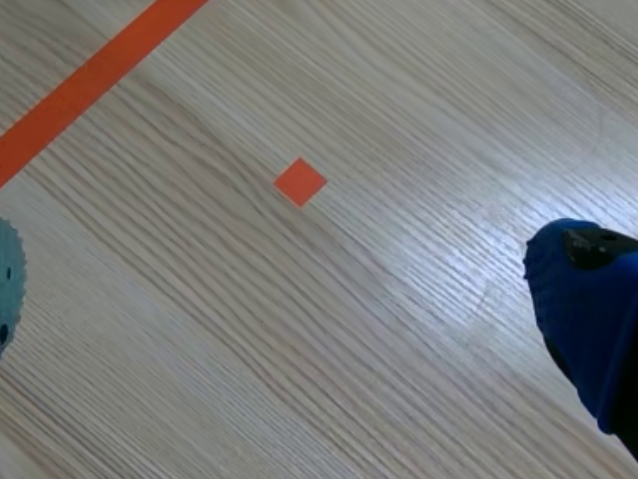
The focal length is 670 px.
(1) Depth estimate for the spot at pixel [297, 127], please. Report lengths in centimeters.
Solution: about 34.6 cm
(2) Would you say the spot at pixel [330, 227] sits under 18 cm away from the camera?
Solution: no
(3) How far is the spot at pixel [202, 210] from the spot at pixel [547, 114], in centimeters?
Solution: about 19.5 cm
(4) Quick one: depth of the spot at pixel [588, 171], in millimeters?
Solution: about 355 mm
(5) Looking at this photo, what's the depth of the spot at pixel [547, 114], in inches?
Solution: about 14.3 in
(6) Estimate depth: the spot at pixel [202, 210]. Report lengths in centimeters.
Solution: about 32.9 cm
